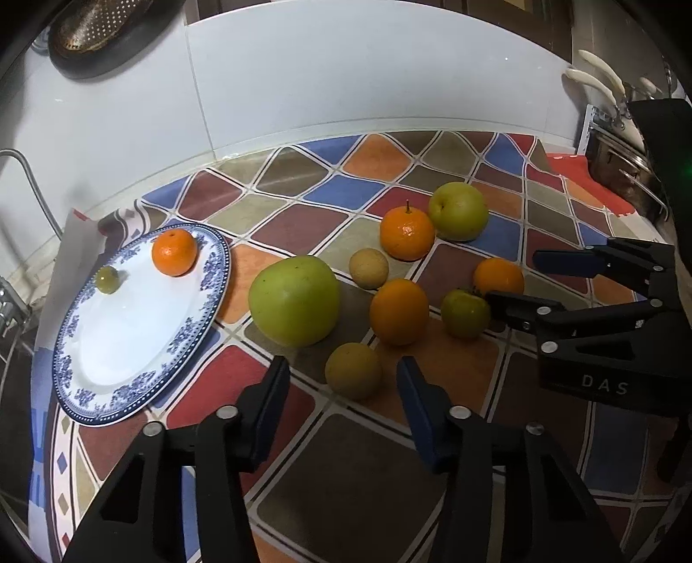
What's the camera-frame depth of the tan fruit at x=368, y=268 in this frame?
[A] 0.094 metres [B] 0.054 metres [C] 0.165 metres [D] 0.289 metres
C
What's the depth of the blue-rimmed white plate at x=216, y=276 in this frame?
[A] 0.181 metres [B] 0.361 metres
A
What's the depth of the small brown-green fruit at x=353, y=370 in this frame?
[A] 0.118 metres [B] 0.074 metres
A
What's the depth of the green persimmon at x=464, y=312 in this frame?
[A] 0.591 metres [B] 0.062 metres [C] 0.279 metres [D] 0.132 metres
D
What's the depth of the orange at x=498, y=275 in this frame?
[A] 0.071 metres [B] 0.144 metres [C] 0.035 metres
B
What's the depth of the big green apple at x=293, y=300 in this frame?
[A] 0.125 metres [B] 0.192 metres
A
